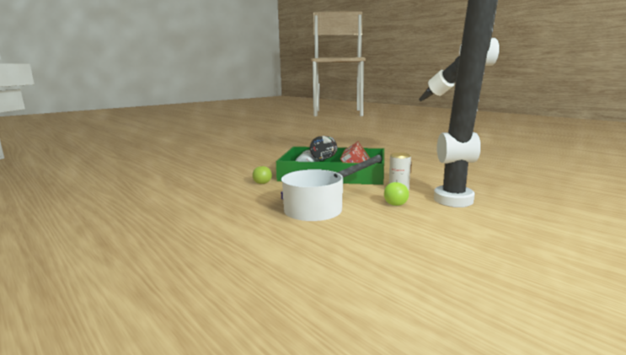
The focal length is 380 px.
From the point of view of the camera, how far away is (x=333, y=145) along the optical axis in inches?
53.42

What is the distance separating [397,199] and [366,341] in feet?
1.82

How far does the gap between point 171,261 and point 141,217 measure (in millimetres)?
304

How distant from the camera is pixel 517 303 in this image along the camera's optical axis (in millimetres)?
635

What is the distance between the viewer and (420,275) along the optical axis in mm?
729

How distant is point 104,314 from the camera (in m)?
0.65

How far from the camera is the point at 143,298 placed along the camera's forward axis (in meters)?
0.68

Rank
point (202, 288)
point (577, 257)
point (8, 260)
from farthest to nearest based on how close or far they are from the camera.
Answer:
point (8, 260) → point (577, 257) → point (202, 288)

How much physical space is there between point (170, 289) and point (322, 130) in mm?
1813

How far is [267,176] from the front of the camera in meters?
1.30

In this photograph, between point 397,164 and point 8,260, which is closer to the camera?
point 8,260

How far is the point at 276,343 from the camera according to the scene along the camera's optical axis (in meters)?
0.56

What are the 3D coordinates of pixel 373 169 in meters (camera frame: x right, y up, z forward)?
(0.208, 0.029, 1.275)

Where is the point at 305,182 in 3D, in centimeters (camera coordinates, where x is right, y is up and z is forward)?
(-2.2, -1.5, 113.9)

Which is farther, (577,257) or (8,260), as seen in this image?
(8,260)

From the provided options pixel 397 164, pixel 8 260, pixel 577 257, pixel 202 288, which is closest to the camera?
pixel 202 288

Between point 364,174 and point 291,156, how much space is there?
1.207ft

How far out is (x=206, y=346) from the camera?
0.56 m

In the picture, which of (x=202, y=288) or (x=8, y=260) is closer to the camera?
(x=202, y=288)

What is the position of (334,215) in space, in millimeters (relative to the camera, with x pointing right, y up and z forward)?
(58, -103, 1022)

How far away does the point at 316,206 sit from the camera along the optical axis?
98.9cm

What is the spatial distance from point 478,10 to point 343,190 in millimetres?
643

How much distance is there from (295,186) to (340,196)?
136 mm
